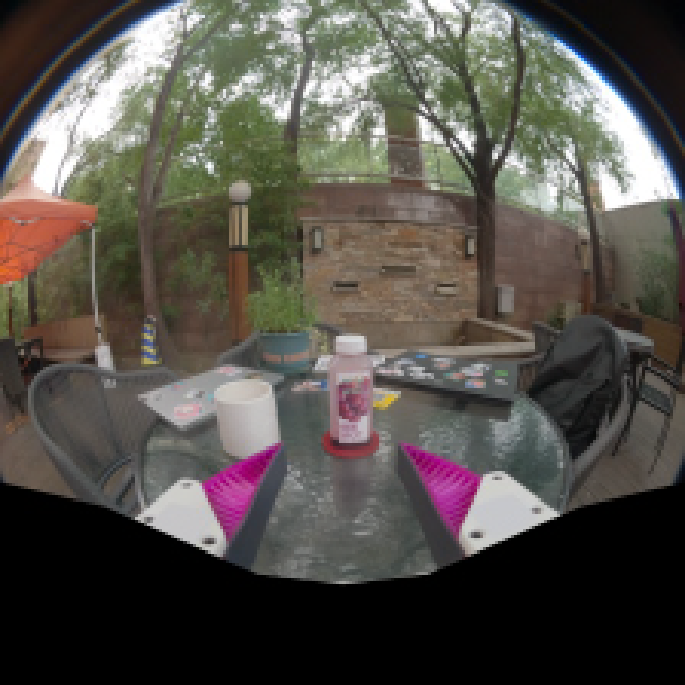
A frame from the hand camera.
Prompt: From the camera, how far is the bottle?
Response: 364 millimeters.

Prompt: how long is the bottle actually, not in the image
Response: 157 millimeters.

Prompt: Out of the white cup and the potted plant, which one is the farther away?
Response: The potted plant.

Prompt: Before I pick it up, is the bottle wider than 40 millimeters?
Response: Yes.

